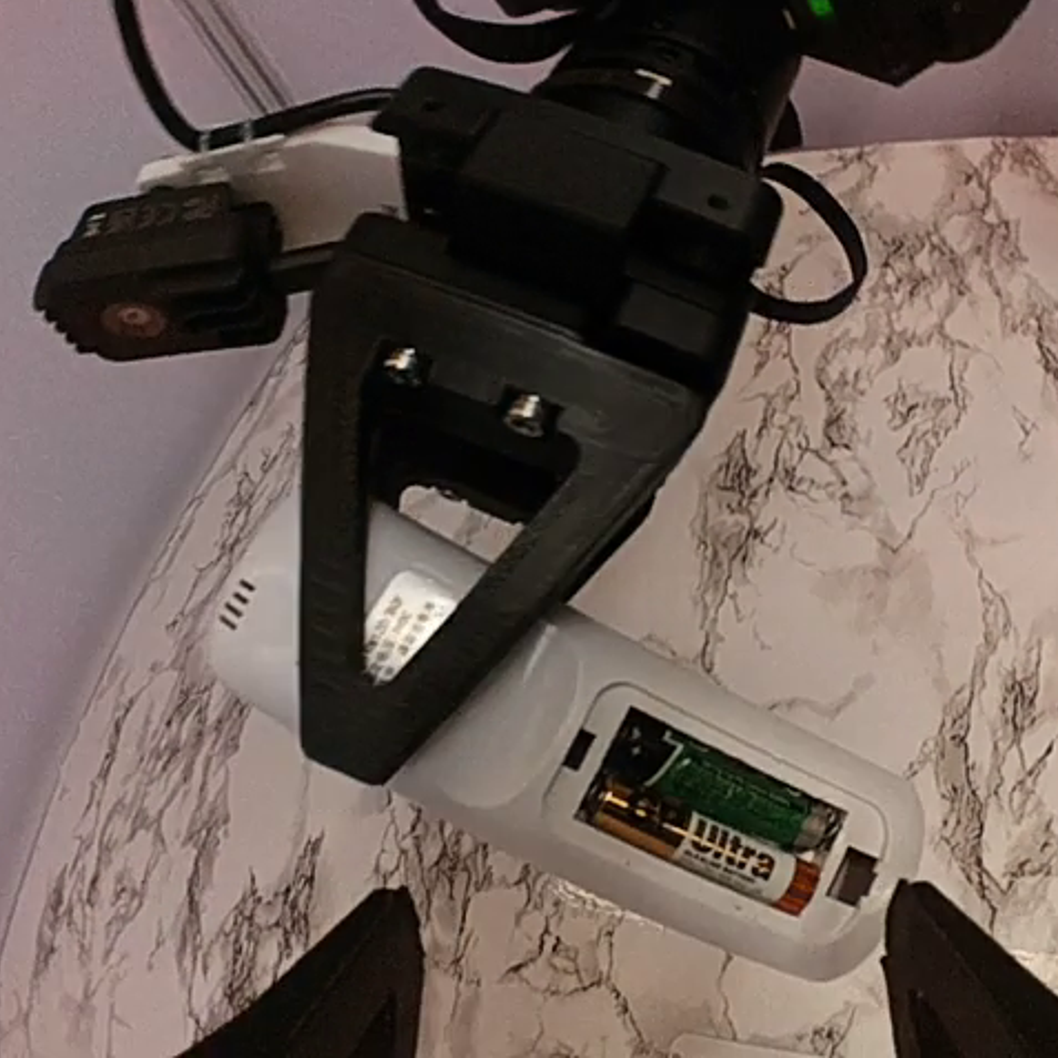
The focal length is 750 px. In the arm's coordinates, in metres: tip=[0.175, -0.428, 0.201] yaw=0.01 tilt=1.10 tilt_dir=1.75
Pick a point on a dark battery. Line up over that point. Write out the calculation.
Dark battery: at (662, 759)
Going straight down, the gripper lands at: (722, 953)
Gap right in the picture ~ -0.003 m
Gap up in the picture ~ 0.031 m
Picture right, in the arm's axes = (cos(yaw), sin(yaw)) = (cos(0.01), sin(0.01)) = (1.000, 0.010)
Picture up, in the arm's axes = (-sin(yaw), cos(yaw)) = (-0.010, 1.000)
Move = gap right * picture right + gap up * picture up = -0.003 * (1.000, 0.010) + 0.031 * (-0.010, 1.000) = (-0.003, 0.031) m
New position = tip + move = (0.175, -0.428) + (-0.003, 0.031) = (0.172, -0.397) m
Length of the move = sqrt((-0.003)**2 + 0.031**2) = 0.031 m
Lined up to begin with (within 0.02 m)? 0.031 >= 0.02, so no
